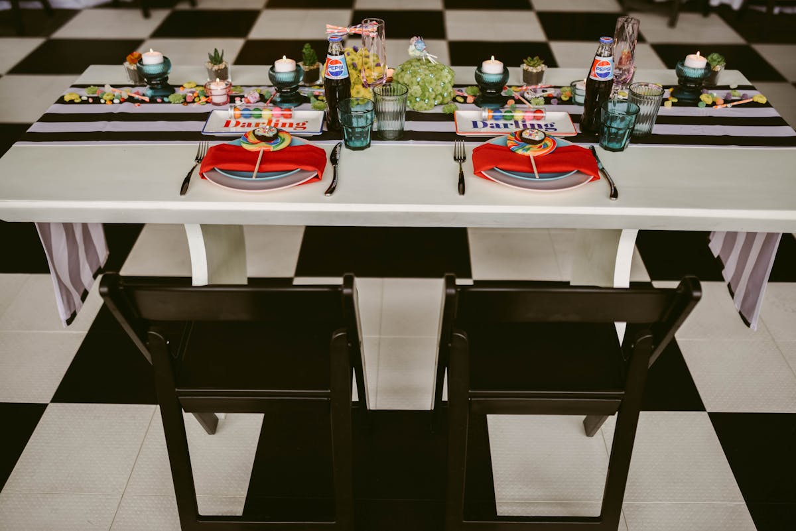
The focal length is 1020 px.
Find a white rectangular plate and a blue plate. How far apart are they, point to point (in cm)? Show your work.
White rectangular plate: pixel (503, 126), depth ≈ 242.2 cm
Blue plate: pixel (261, 174), depth ≈ 219.5 cm
Gap across the image ≈ 56.0 cm
Depth gap = 242.2 - 219.5 = 22.7 cm
Total distance = √(gap across the image² + depth gap²) = √(56.0² + 22.7²) = 60.4 cm
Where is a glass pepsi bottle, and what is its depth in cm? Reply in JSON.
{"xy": [597, 86], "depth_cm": 234.9}
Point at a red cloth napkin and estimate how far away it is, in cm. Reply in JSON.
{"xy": [542, 163], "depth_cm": 221.0}
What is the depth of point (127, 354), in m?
2.684
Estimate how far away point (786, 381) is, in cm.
261.1
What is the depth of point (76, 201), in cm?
214.7
